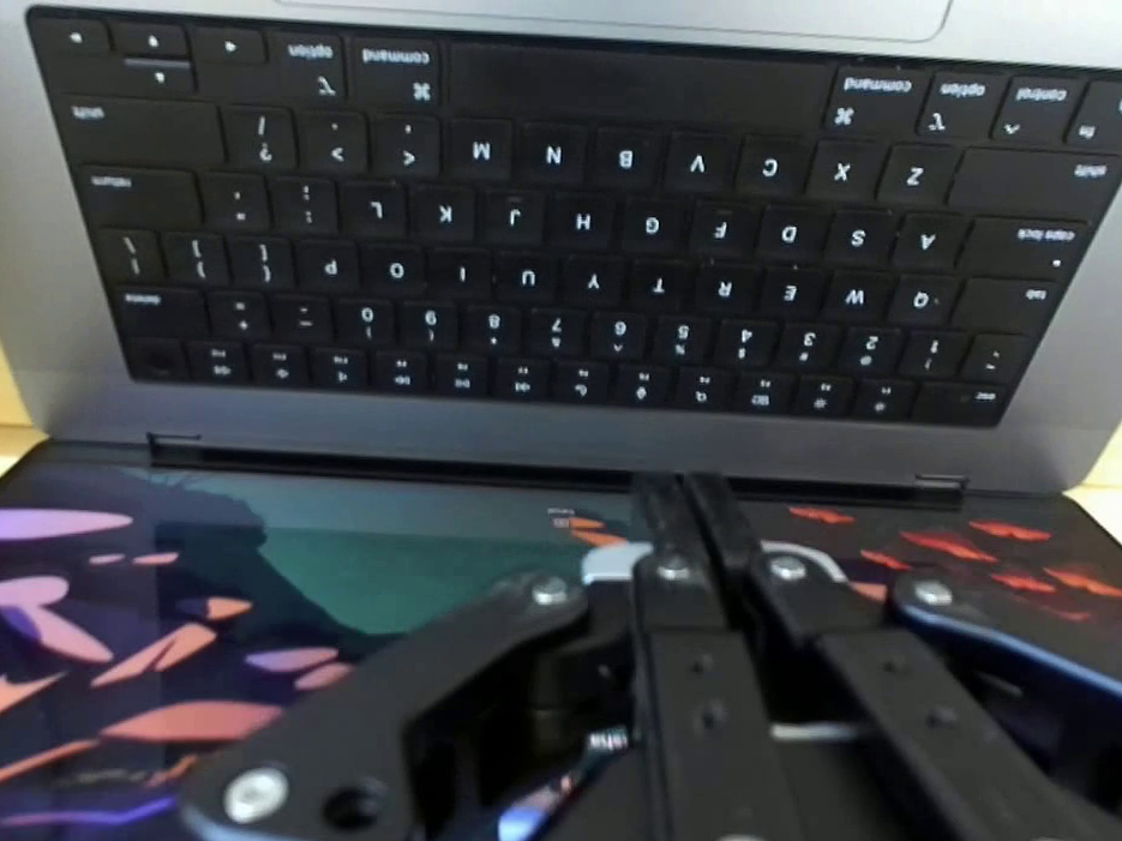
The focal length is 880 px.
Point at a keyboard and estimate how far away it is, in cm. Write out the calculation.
Location: (418, 214)
Endpoints: (78, 194), (1083, 253)
Size in pixels = sqrt((1083 - 78)**2 + (253 - 194)**2) = 1007 px
Real size ~ 27.6 cm
Distance = focal length * real size / size in pixels = 880 * 27.6 / 1007 = 24.1 cm
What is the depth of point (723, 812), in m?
0.074
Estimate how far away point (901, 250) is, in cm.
24.5
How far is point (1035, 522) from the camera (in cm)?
29.1
